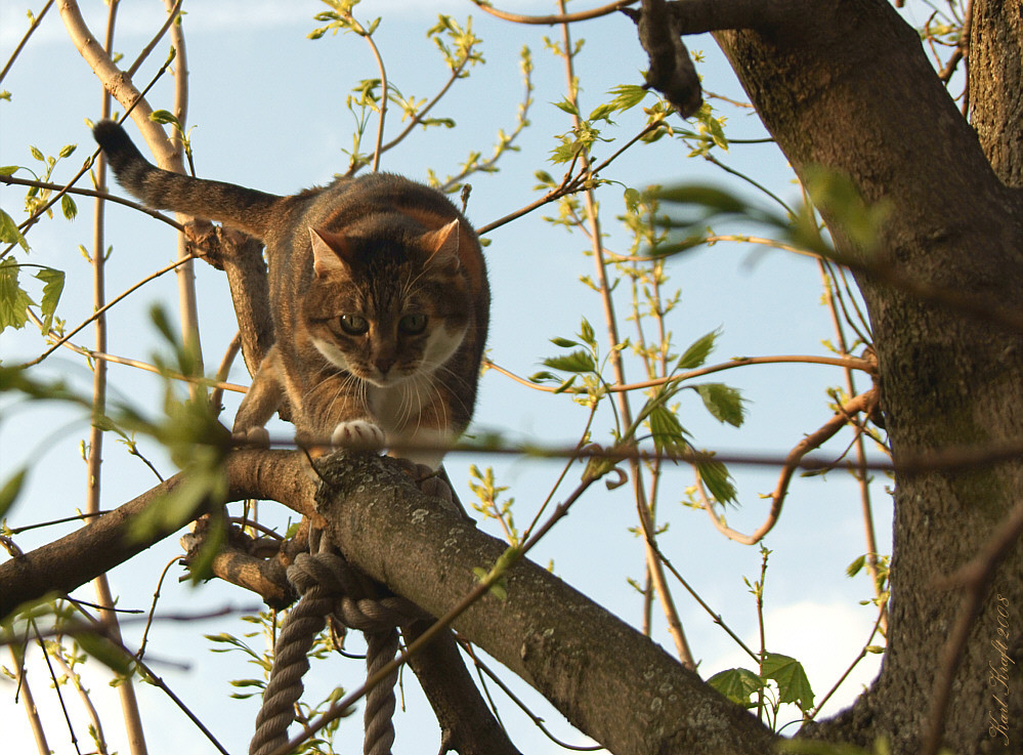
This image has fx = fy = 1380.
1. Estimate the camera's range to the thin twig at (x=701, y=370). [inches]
40.9
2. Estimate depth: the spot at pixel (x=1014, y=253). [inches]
38.3
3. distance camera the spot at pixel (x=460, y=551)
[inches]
41.6
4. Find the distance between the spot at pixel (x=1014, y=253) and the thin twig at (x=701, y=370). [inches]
9.3
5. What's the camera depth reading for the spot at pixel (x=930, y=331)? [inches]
37.8
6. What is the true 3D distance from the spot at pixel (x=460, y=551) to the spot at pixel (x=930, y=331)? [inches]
15.0
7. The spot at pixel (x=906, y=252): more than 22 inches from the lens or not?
yes
